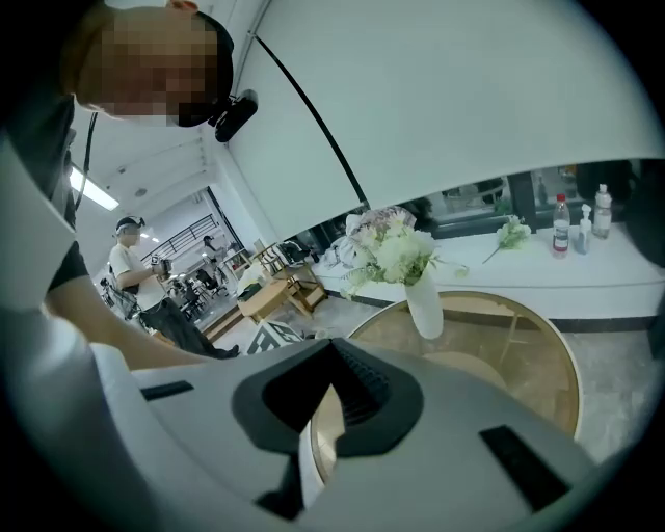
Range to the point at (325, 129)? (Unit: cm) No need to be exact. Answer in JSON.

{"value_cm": 83}

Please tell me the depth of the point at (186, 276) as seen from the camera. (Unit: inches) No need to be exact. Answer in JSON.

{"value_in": 174}

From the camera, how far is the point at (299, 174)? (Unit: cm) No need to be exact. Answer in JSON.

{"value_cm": 125}

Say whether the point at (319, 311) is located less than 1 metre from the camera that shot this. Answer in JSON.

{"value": false}

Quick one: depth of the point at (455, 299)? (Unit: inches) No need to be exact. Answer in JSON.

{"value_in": 16}

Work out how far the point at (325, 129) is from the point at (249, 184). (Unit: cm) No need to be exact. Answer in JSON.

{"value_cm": 183}

